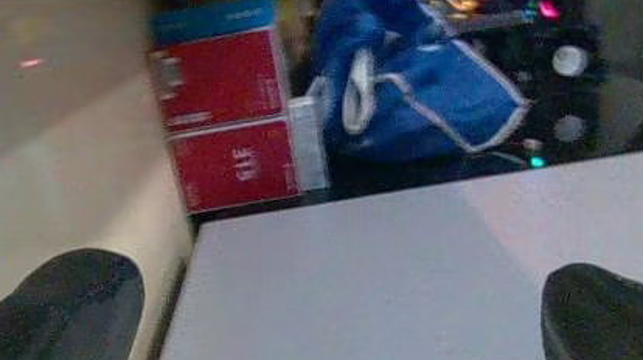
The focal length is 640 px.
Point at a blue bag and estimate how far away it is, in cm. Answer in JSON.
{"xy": [407, 92], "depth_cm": 78.8}
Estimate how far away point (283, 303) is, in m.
0.52
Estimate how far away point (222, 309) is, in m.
0.53
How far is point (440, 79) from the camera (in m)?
0.81
